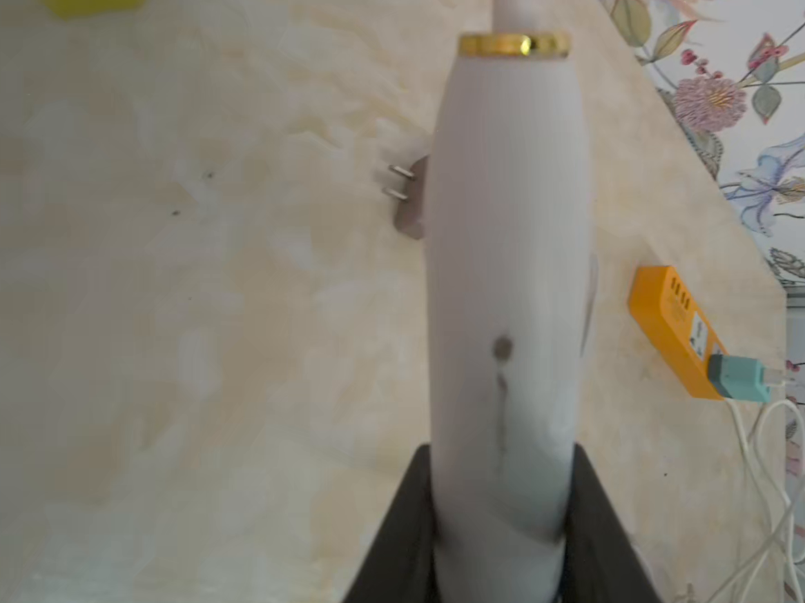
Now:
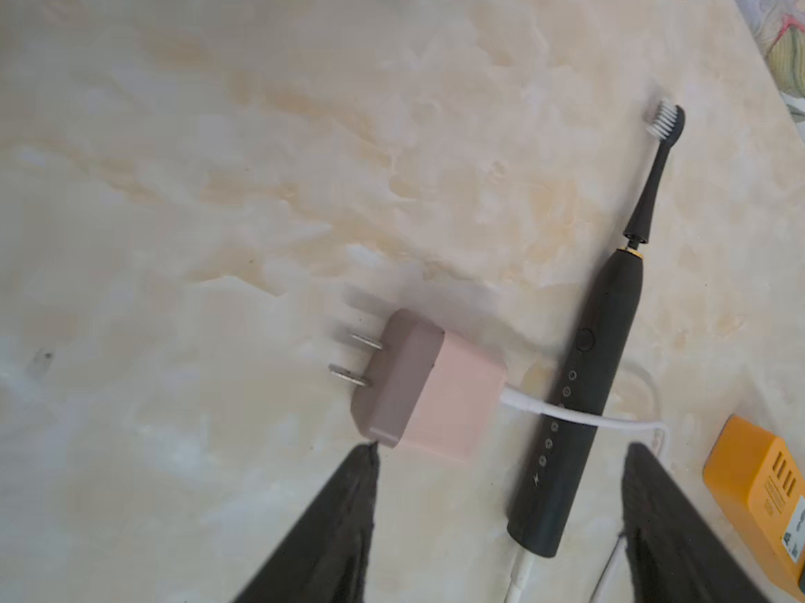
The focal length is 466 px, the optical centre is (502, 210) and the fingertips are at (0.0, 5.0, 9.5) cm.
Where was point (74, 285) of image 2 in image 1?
[220, 129]
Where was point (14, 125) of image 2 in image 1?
[176, 22]
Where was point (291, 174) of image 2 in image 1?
[335, 68]
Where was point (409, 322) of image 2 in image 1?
[428, 157]
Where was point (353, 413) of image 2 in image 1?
[398, 228]
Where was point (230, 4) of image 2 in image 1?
out of view
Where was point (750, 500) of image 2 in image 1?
[661, 310]
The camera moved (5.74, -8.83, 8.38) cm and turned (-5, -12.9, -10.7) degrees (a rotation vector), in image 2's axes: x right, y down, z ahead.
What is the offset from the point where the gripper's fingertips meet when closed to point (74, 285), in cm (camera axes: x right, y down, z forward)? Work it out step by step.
In image 1: (220, 129)
Lens distortion: small
Corrected for the turn = (220, 129) rotated by (5, 12.9, 10.7) degrees = (364, 58)
Parallax in x = 364 − 74 = 290 px
Pixels from centre = 364 − 502 = -138 px
Depth = (focal length × move right − pixels from centre × move ahead) / parallax = (466 × 5.74 − (-138) × 8.38) / 290 = (2674.84 − (-1156.44)) / 290 = 3831.28 / 290 = 13.2 cm
Right of the camera = (x − centre x) × depth / focal length = (74 − 502) × 13.2 / 466 = -12.1 cm
Down from the camera = (y − centre y) × depth / focal length = (285 − 210) × 13.2 / 466 = 2.1 cm
Offset = (right, down, depth) − fingertips = (-12.1, 2.1, 13.2) − (0.0, 5.0, 9.5) = (-12.1, -2.9, 3.7) cm
Between the fingers? no
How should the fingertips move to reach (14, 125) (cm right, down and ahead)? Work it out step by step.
In image 1: (176, 22)
Lens distortion: small
Corrected for the turn = (176, 22) rotated by (5, 12.9, 10.7) degrees = (342, -48)
Parallax in x = 342 − 14 = 328 px
Pixels from centre = 342 − 502 = -160 px
Depth = (focal length × move right − pixels from centre × move ahead) / parallax = (466 × 5.74 − (-160) × 8.38) / 328 = (2674.84 − (-1340.8)) / 328 = 4015.64 / 328 = 12.2 cm
Right of the camera = (x − centre x) × depth / focal length = (14 − 502) × 12.2 / 466 = -12.8 cm
Down from the camera = (y − centre y) × depth / focal length = (125 − 210) × 12.2 / 466 = -2.2 cm
Offset = (right, down, depth) − fingertips = (-12.8, -2.2, 12.2) − (0.0, 5.0, 9.5) = (-12.8, -7.2, 2.7) cm
Between the fingers? no
